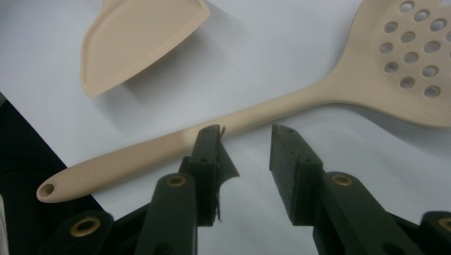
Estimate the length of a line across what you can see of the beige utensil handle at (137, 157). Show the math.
Physical size ≈ 21.9 cm
Endpoints: (37, 196), (319, 88)
Apparent size = √((319 - 37)² + (196 - 88)²) = 302 px
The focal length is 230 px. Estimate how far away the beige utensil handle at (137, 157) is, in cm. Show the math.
Depth = focal length · physical size / apparent size = 230 · 21.9 / 302 = 16.7 cm
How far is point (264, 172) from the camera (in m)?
0.153
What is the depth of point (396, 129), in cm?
14.3
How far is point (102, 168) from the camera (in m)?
0.169
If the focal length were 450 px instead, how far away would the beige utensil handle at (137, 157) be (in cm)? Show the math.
Depth = focal length · physical size / apparent size = 450 · 21.9 / 302 = 32.6 cm
